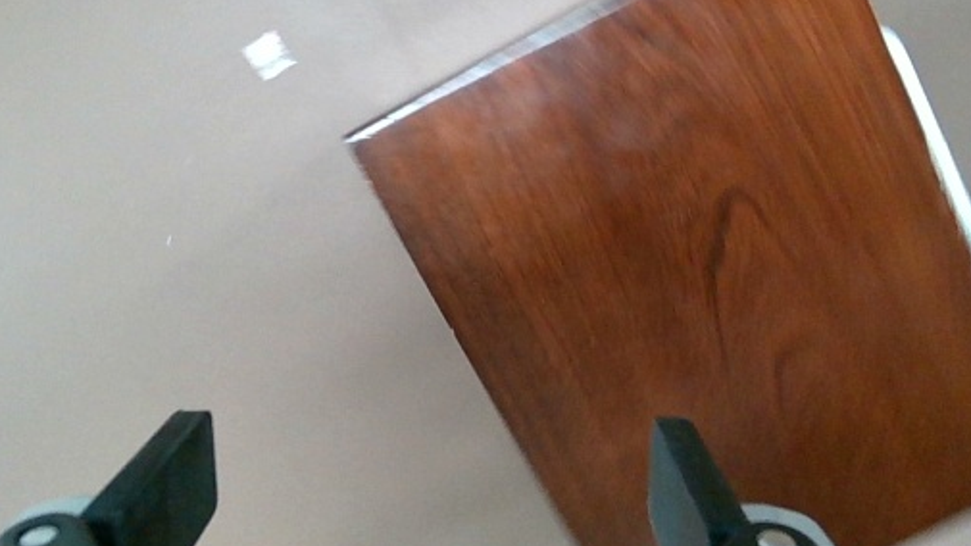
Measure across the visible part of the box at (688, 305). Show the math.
Physical size ~ 25.3 cm
Edge pixels: (497, 408), (936, 174)
Size in the image = sqrt((936 - 497)**2 + (408 - 174)**2) = 497 px
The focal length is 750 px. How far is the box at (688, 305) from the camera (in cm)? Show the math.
Distance from the camera = focal length * physical size / size in the image = 750 * 25.3 / 497 = 38.2 cm
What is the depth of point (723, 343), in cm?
38.6
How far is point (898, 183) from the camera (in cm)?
37.2
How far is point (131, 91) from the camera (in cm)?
57.1
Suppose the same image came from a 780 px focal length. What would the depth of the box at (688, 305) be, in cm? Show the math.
Distance from the camera = focal length * physical size / size in the image = 780 * 25.3 / 497 = 39.7 cm
